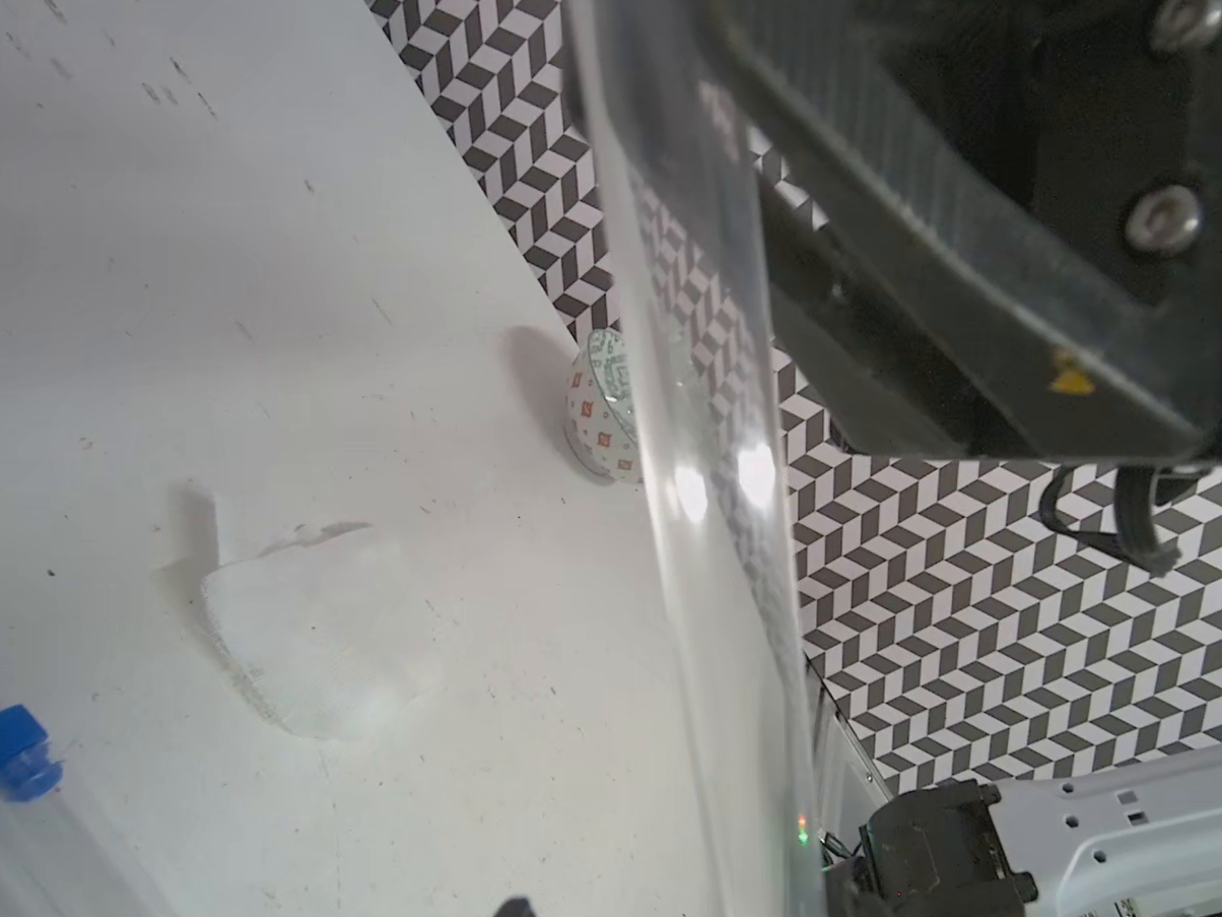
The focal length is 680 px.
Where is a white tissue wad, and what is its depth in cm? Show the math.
Pixel: (316, 643)
Endpoints: (287, 540), (368, 735)
Apparent size = sqrt((368 - 287)**2 + (735 - 540)**2) = 211 px
Physical size ~ 7.8 cm
Depth = focal length * physical size / apparent size = 680 * 7.8 / 211 = 25.1 cm
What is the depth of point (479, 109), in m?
0.608
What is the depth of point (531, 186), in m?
0.616
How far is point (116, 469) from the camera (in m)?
0.225
